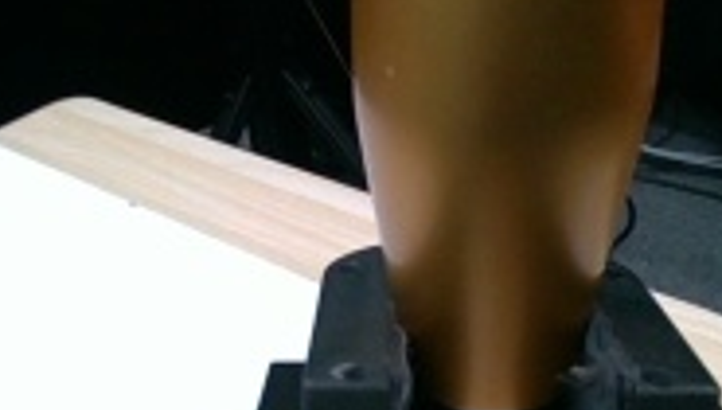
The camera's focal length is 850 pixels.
In this picture, how far from the camera is point [279, 9] (mm)? 1440 millimetres.
Compute the depth of point [279, 41] in camera coordinates. I need it in mm. Roughly 1463 millimetres from the viewpoint.
how far behind point [407, 337], depth-wise, is point [48, 244] (mm)? Close to 359 millimetres.
